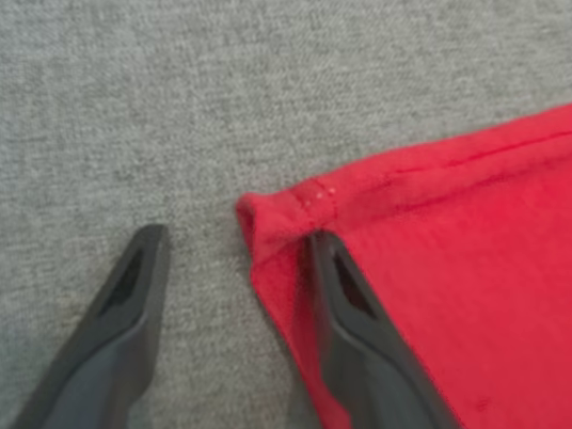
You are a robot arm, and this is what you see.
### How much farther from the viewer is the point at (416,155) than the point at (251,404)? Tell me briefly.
It's 2.3 cm farther away.

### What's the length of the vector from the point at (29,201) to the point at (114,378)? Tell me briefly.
Straight line: 3.6 cm.

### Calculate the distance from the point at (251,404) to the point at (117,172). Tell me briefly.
4.7 cm

